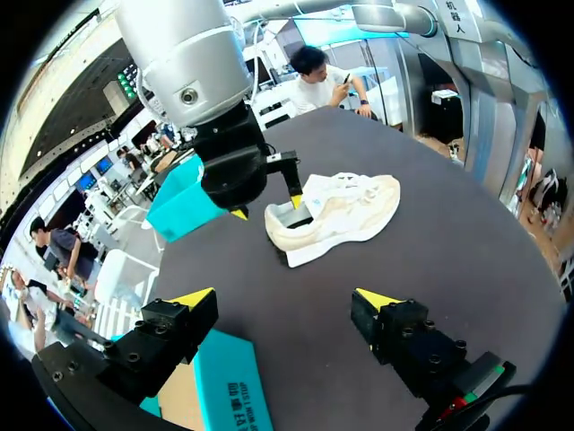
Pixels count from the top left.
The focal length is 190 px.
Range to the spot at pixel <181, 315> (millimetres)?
In this image, the depth of the spot at pixel <181, 315> is roughly 66 mm.
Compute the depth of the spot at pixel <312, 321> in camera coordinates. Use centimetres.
Relative to the camera, the spot at pixel <312, 321> sits at a depth of 27.9 cm.
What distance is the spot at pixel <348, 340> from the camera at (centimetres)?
From the viewpoint of this photo, the spot at pixel <348, 340> is 23.5 cm away.
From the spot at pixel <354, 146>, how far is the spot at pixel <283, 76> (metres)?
A string stretched from the spot at pixel <354, 146> to the spot at pixel <283, 76> would measure 6.455 m.
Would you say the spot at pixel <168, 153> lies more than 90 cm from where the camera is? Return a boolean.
true
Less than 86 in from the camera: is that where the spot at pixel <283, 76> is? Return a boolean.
false
